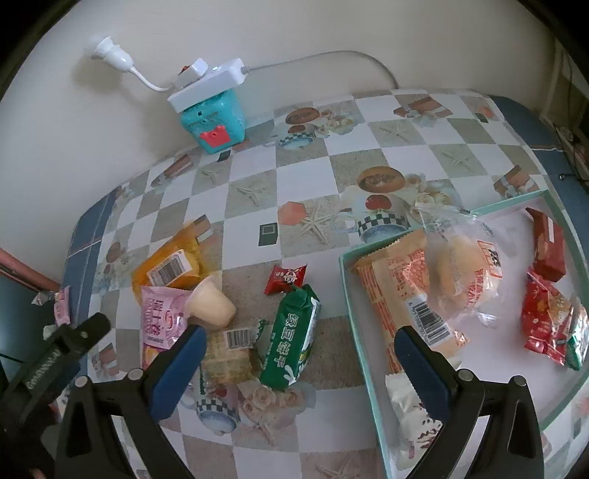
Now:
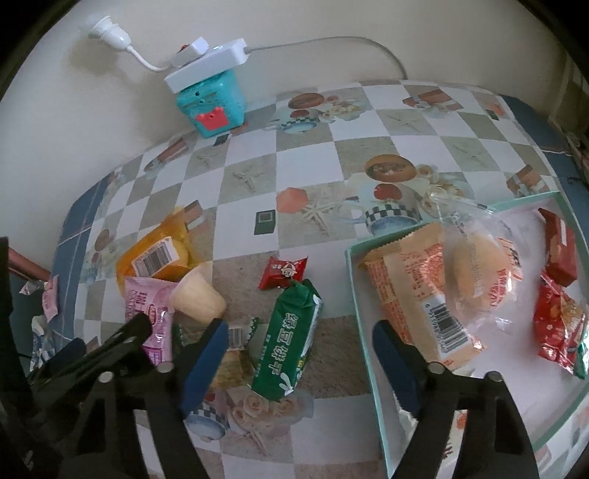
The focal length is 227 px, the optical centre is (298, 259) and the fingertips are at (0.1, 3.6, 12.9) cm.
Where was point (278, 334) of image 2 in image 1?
[282, 332]
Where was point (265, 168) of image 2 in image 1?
[266, 184]
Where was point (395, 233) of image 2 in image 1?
[383, 241]
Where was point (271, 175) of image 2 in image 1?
[273, 190]
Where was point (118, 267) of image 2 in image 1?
[134, 278]
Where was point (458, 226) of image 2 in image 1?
[439, 232]
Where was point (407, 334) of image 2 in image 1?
[394, 329]
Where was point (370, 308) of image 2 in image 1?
[364, 308]
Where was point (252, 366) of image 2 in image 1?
[260, 361]
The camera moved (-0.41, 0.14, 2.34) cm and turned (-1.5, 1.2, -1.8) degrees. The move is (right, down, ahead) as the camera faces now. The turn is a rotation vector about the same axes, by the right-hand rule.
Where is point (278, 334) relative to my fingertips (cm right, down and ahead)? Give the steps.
Match in image 1: (282, 332)
Lens distortion: small
Without the rotation = (282, 332) rotated by (1.5, -1.2, 1.8) degrees = (275, 325)
Parallax in y = 325 − 334 = -9 px, too small to triangulate
Depth ≈ 12.7 cm
Right of the camera = (x − centre x) × depth / focal length = (278 − 298) × 12.7 / 227 = -1.1 cm
Down from the camera = (y − centre y) × depth / focal length = (334 − 259) × 12.7 / 227 = 4.2 cm
Offset = (right, down, depth) − fingertips = (-1.1, 4.2, 12.7) − (0.1, 3.6, 12.9) = (-1.2, 0.6, -0.2) cm
Is that point where the fingertips would close? yes
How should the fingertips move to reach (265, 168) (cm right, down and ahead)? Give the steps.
Match in image 1: (266, 184)
Lens distortion: small
Without the rotation = (266, 184) rotated by (1.5, -1.2, 1.8) degrees = (263, 176)
Parallax in y = 176 − 168 = 8 px, too small to triangulate
Depth ≈ 23.3 cm
Right of the camera ≈ -3.6 cm
Down from the camera ≈ -10.0 cm
Offset = (right, down, depth) − fingertips = (-3.6, -10.0, 23.3) − (0.1, 3.6, 12.9) = (-3.7, -13.6, 10.4) cm
Is that point where the fingertips would close? no
